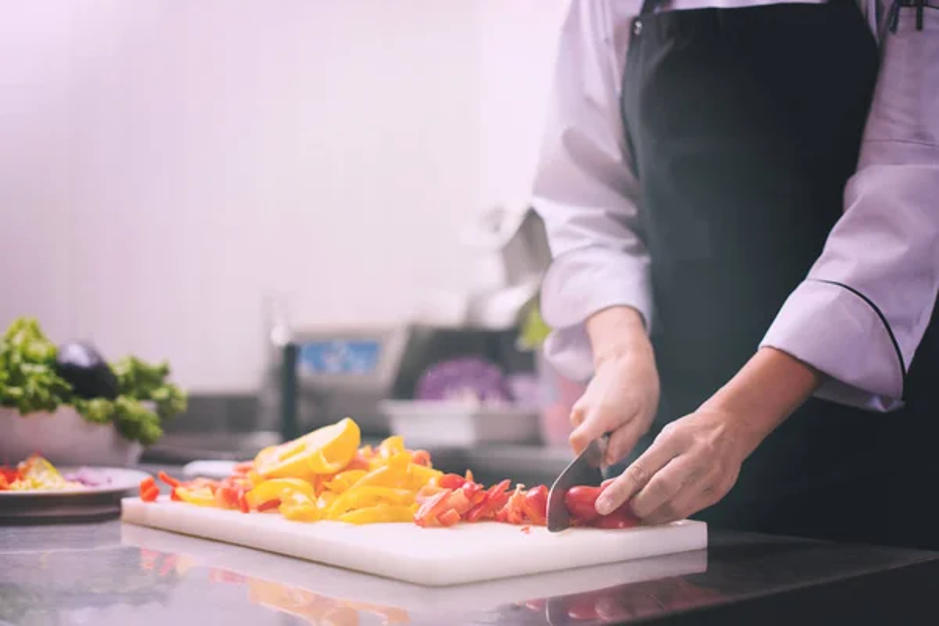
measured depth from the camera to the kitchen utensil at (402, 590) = 1.08 m.
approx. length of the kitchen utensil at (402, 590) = 0.40 m.
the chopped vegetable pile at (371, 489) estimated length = 0.39 m.
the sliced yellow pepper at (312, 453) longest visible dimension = 0.09 m.
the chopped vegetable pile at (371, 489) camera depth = 1.27 m.
